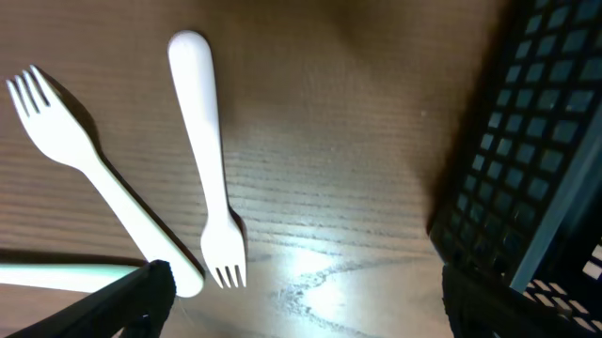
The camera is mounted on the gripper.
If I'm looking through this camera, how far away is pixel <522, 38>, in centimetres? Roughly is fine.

about 16 centimetres

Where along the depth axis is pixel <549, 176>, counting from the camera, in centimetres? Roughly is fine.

about 13 centimetres

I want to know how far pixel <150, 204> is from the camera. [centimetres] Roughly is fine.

about 19 centimetres

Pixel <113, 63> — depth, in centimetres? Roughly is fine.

about 16 centimetres

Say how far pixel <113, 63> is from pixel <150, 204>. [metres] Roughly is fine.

about 0.08 metres

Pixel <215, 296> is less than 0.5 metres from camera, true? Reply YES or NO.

YES

